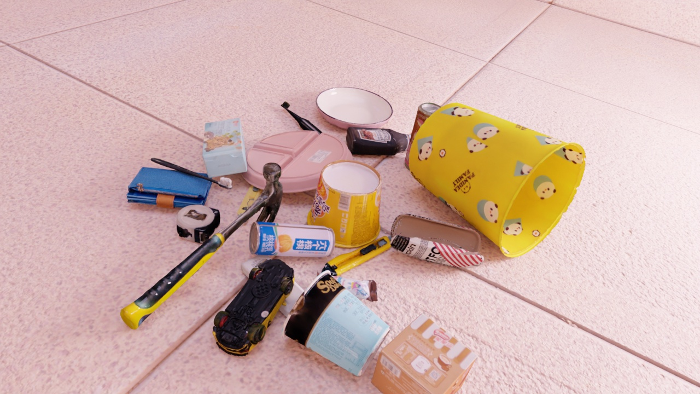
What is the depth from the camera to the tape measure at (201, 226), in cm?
85.7
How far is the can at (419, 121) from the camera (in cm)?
108.0
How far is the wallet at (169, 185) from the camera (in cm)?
91.8
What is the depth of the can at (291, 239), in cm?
82.7
